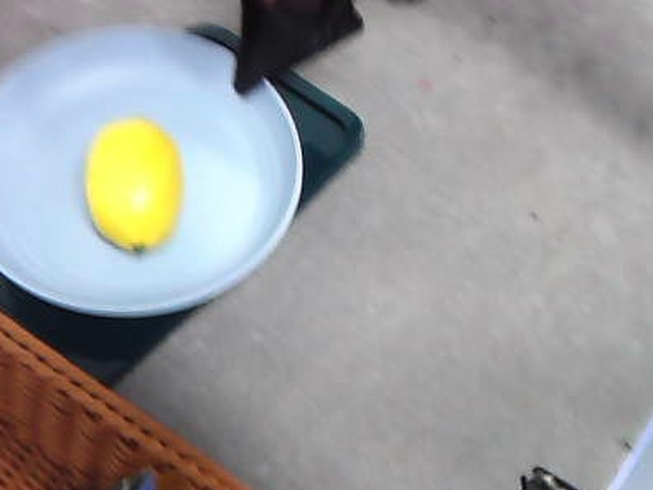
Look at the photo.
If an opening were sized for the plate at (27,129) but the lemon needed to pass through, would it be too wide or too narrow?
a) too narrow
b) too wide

b) too wide

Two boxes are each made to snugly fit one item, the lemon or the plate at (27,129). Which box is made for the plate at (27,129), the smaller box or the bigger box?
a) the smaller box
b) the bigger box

b) the bigger box

